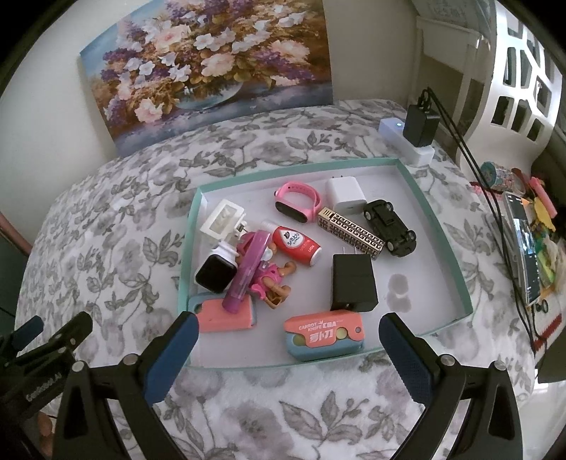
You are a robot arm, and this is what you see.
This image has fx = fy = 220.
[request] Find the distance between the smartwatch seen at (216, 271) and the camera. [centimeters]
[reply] roughly 19.6 cm
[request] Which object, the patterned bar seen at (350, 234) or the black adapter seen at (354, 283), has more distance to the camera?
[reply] the patterned bar
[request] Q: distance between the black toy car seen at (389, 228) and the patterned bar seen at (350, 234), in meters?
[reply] roughly 0.044 m
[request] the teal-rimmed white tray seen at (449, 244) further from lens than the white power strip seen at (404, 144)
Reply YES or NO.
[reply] NO
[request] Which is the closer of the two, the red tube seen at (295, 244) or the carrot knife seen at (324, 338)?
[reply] the carrot knife
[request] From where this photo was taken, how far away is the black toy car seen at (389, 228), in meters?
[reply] roughly 0.217 m
